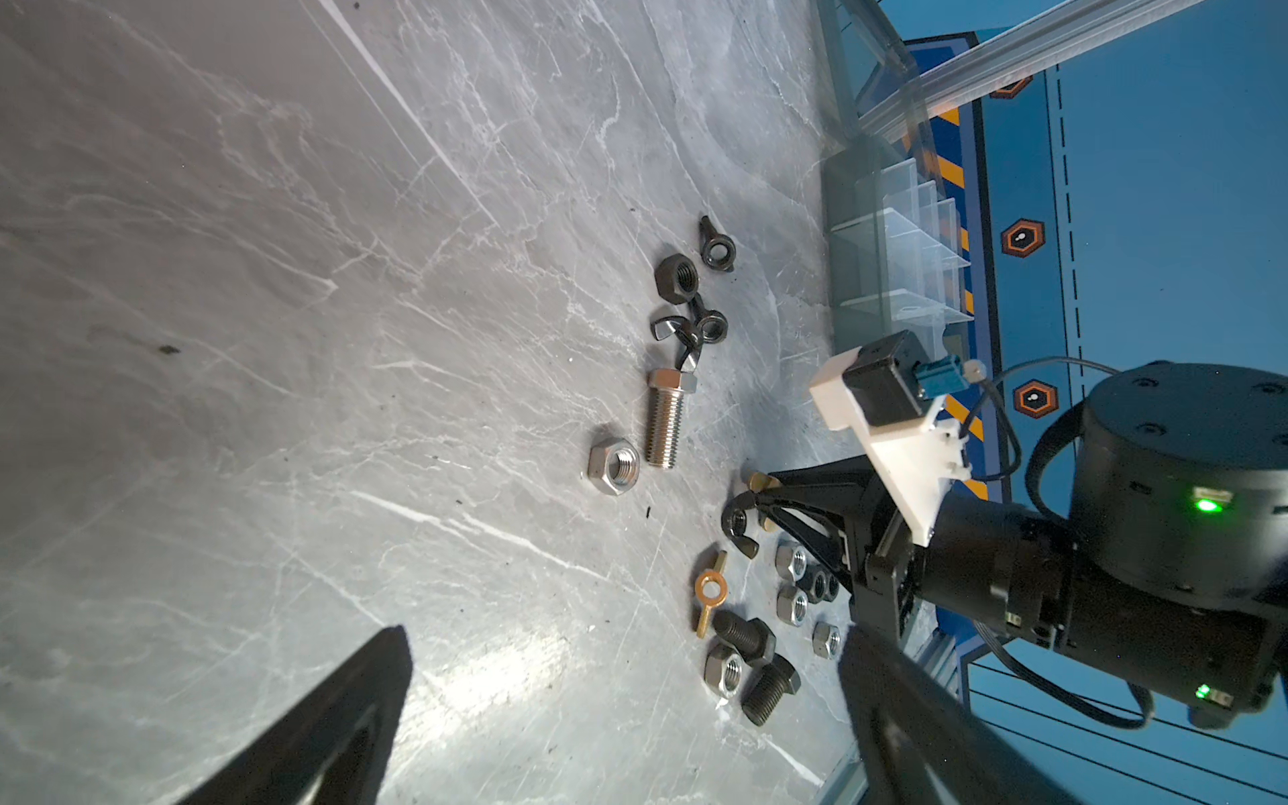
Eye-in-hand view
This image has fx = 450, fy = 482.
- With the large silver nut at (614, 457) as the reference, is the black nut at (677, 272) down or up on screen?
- Up.
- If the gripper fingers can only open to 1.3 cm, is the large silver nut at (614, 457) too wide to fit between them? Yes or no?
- Yes.
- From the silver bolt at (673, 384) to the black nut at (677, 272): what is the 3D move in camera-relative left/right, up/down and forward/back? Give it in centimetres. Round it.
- Right by 0 cm, up by 6 cm and forward by 2 cm.
